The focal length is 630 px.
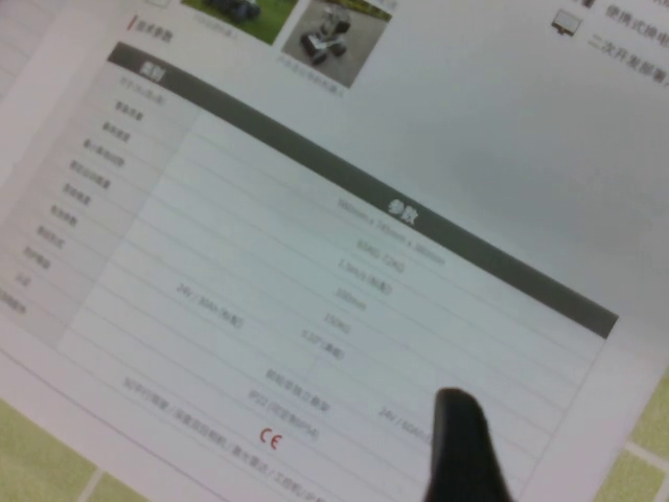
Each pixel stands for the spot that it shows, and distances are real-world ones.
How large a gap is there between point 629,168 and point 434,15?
77 millimetres

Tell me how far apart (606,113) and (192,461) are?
166mm

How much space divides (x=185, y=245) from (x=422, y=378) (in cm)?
8.6

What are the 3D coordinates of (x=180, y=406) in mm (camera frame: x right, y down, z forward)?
(-48, 44, 199)

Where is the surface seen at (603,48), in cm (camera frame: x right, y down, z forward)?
(8.4, -6.7, 19.8)

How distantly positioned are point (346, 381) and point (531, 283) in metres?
0.063

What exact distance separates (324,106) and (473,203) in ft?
0.187

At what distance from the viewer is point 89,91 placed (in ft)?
0.712

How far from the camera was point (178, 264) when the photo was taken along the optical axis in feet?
0.671

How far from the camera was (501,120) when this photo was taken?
0.199m

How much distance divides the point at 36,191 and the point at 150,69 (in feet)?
0.185

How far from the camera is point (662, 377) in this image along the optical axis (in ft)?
0.603

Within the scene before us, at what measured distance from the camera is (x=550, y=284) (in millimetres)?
191

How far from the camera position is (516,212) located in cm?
19.5

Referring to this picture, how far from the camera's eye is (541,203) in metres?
0.194

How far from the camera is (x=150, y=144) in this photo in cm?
21.1

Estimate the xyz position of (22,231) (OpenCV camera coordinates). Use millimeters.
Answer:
(-104, -11, 214)

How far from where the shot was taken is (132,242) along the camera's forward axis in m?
0.208
